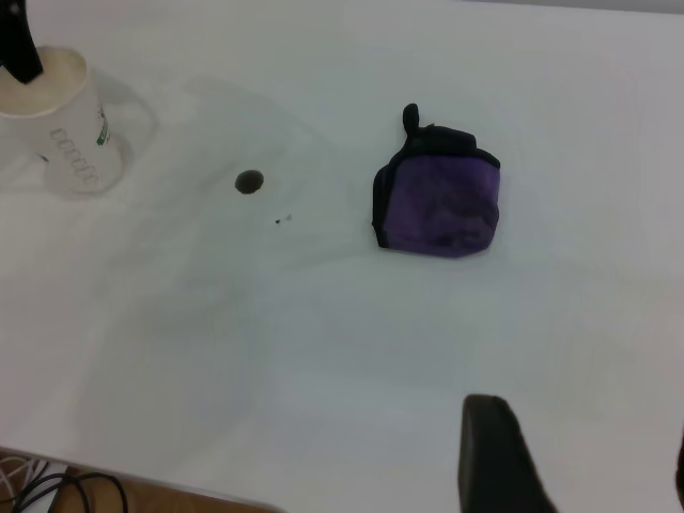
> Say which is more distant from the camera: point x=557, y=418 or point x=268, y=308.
Point x=268, y=308 is the more distant one.
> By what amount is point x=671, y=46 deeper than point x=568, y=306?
The gap is 0.153 m.
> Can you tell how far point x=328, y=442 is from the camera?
I'd estimate 0.483 m.
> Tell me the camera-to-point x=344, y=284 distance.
I'd say 0.558 m.
